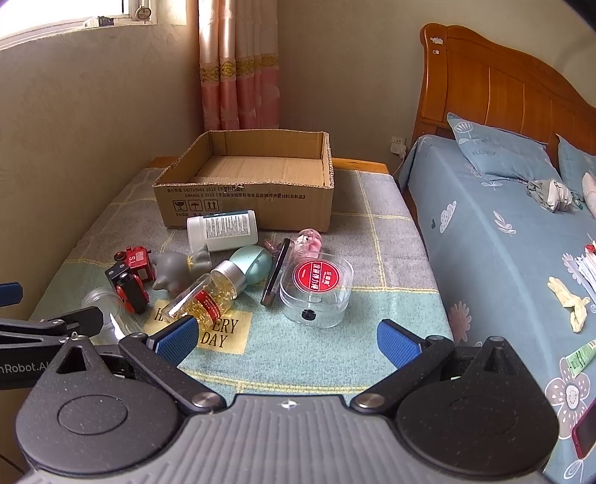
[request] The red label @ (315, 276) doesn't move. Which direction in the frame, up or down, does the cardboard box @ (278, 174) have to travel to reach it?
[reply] down
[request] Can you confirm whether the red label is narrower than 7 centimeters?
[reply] yes
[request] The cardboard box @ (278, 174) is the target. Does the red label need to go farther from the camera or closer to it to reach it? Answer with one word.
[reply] farther
